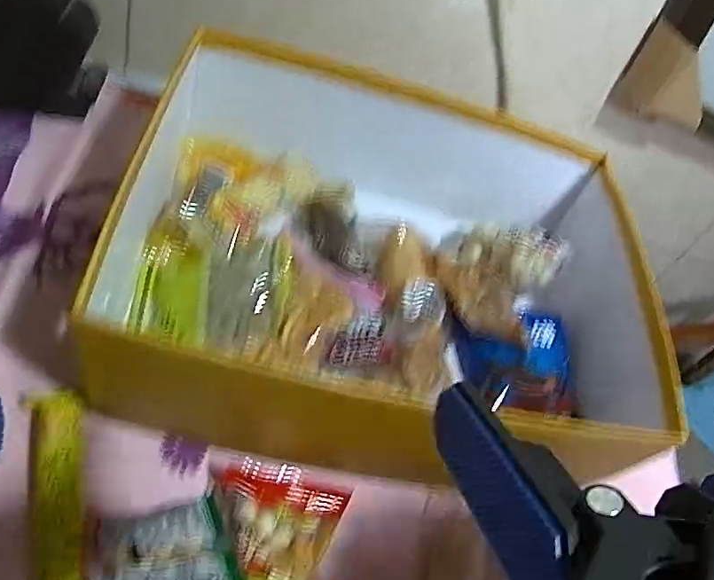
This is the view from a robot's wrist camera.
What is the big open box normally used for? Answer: Holding or storing things
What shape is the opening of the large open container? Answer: Rectangular
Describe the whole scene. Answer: An open box with yellow edges and a pale inside sits on a pink cloth with purple patterns, holding a jumble of small wrapped packets. A few more packets lie on the cloth in front of it, and part of a dark gripper reaches in from the lower right. A pale tiled floor shows in the background, and the picture is somewhat blurry.
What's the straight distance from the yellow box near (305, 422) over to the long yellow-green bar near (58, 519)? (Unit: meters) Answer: About 0.133 metres
